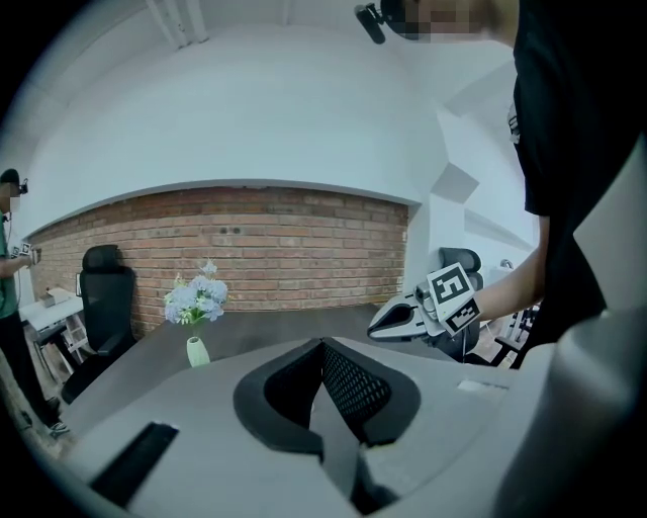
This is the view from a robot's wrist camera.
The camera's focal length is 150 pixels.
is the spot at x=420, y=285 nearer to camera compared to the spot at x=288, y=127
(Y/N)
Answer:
Y.
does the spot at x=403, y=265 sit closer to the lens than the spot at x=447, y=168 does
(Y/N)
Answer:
N.
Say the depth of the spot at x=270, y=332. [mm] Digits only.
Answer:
614
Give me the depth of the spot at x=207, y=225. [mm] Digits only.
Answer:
692
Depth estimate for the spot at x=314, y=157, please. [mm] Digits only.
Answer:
653
